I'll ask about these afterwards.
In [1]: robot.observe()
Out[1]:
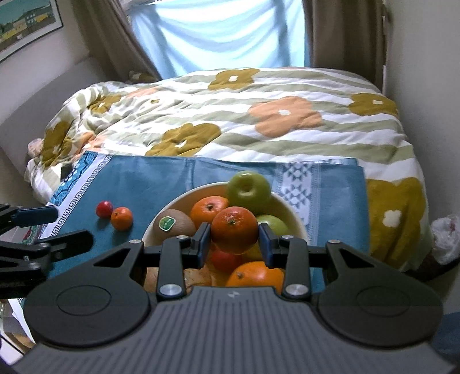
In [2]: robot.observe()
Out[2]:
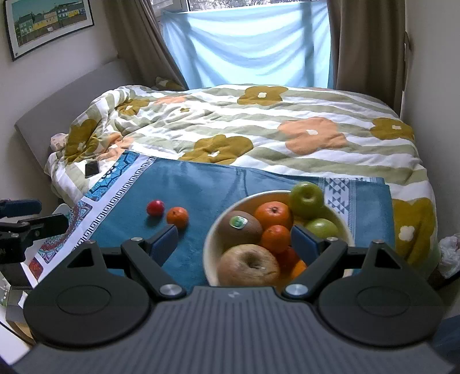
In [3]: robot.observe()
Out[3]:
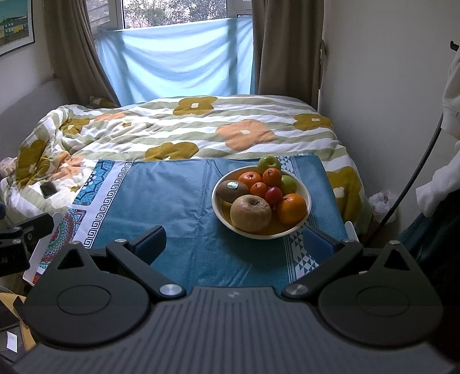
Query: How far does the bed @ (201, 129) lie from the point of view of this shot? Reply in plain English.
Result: Close to 1075 mm.
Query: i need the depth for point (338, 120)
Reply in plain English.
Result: It's 1237 mm away.
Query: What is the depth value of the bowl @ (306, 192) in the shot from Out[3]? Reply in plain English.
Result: Depth: 428 mm.
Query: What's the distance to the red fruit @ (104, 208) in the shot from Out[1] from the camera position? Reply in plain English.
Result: Close to 321 mm.
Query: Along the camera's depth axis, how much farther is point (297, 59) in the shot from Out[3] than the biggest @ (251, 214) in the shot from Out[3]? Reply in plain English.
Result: Roughly 1016 mm.
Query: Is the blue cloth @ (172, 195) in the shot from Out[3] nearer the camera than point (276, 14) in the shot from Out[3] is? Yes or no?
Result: Yes.
